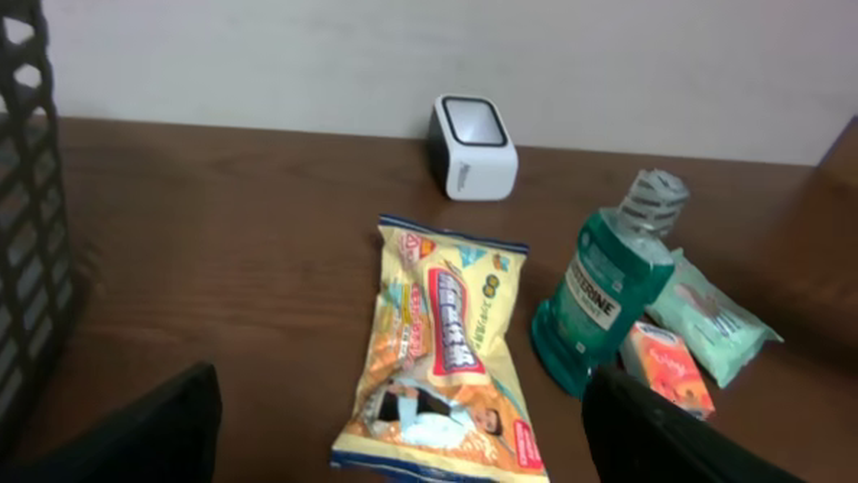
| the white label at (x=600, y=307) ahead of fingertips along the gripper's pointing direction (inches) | 7.7 |
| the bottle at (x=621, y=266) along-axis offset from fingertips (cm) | 19.1 |
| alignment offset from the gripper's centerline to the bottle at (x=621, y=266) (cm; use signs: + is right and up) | (14.5, -8.7) |
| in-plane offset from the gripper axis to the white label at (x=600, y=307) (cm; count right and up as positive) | (14.0, -12.3) |
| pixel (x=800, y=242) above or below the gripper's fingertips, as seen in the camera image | above |
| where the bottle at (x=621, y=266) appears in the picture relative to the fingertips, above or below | above |
